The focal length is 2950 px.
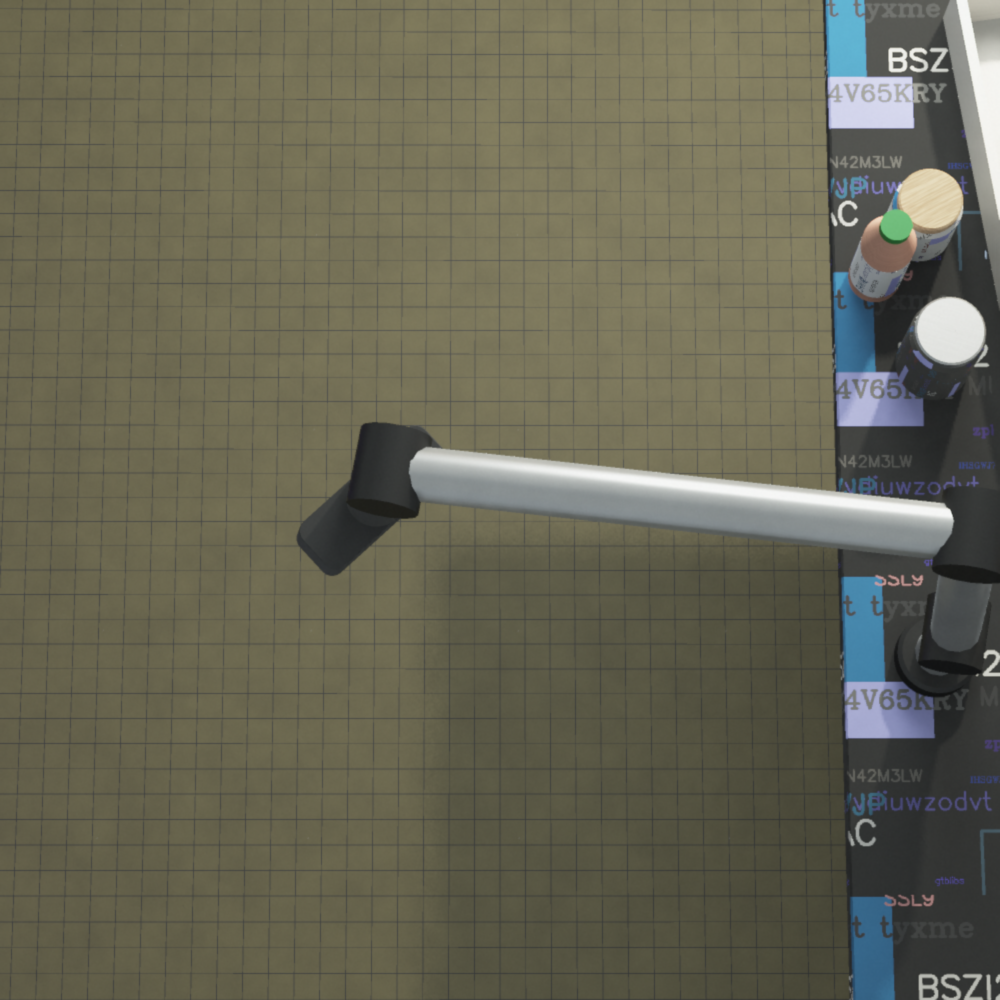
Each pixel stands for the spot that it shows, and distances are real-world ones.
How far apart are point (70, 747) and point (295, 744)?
280 millimetres

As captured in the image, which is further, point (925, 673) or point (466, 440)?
point (466, 440)

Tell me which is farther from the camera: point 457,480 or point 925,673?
point 925,673

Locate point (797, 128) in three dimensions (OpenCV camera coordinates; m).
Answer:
(0.389, -0.486, 3.854)

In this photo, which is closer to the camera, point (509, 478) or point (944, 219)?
point (509, 478)

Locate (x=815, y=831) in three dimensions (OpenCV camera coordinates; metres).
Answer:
(0.390, 0.410, 3.647)

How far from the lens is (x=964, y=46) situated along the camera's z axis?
288.4 centimetres

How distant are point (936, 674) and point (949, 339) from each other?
315 mm

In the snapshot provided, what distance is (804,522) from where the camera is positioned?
2309 millimetres

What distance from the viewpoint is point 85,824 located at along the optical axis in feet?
11.955

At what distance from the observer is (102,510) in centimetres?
373.4

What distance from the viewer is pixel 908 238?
9.070ft

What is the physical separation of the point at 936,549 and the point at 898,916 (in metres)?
0.578

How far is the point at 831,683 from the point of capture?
12.103 ft

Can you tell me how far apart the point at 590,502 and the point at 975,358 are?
23.60 inches

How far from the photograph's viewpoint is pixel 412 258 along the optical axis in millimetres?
3811

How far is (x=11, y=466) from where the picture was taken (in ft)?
12.290
